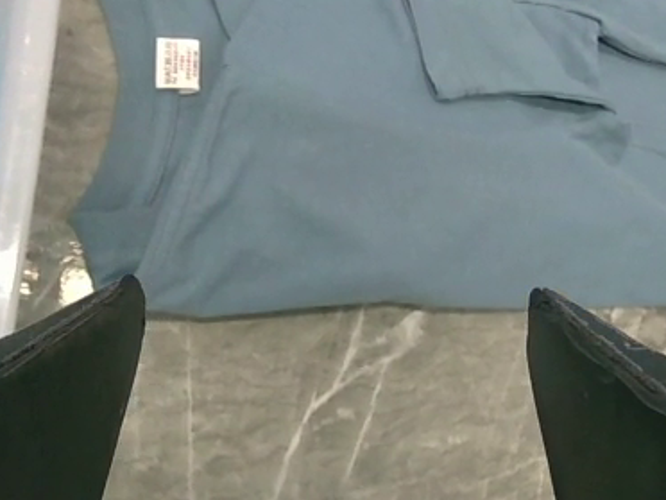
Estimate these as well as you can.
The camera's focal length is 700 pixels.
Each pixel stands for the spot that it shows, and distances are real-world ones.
### Estimate the distance that separates the spot at (512, 318) and the spot at (169, 332). No need to be exact.
7 inches

### Find the distance between the spot at (122, 474) and the camera. No need to be exact.
12 inches

### how far between the spot at (464, 230) and the spot at (475, 4)
No need to be exact.
5 inches

### How far does the camera sit from the spot at (237, 250)? No need to be exact.
13 inches

### Find the distance between the spot at (512, 318) and the camera. No need to be exact.
15 inches

